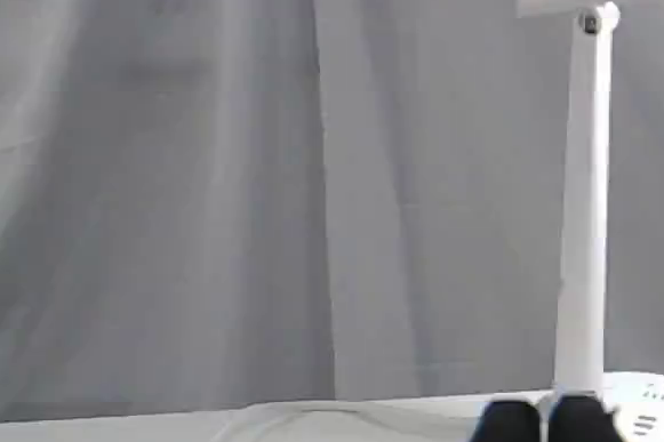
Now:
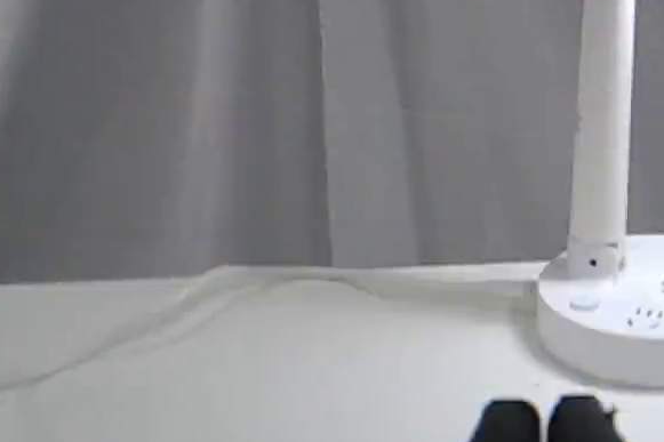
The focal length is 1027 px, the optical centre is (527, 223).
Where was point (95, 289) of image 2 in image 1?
[138, 423]
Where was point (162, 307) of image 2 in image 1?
out of view
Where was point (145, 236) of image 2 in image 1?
[159, 321]
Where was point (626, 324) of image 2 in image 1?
out of view
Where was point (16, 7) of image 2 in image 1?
[40, 112]
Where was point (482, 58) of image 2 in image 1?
[475, 155]
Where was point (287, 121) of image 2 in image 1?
[293, 214]
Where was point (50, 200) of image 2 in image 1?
[70, 288]
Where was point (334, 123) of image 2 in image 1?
[337, 216]
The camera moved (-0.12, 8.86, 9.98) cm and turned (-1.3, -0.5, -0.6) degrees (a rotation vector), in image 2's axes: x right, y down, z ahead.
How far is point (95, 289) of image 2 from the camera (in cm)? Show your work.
Same point in image 1: (138, 423)
Lens distortion: small
With the camera's turn undone = (138, 423) rotated by (1.3, 0.5, 0.6) degrees = (148, 394)
Parallax in y = 394 - 289 = 105 px
Pixels from centre = 394 - 223 = 171 px
Depth = (focal length * move down - pixels from centre * move ahead) / parallax = (1027 * 8.86 - 171 * 9.98) / 105 = (9099.22 - 1706.58) / 105 = 7392.64 / 105 = 70.4 cm
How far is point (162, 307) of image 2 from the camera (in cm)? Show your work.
Same point in image 1: out of view, so can't triangulate
Depth by eye ~ 66.8 cm
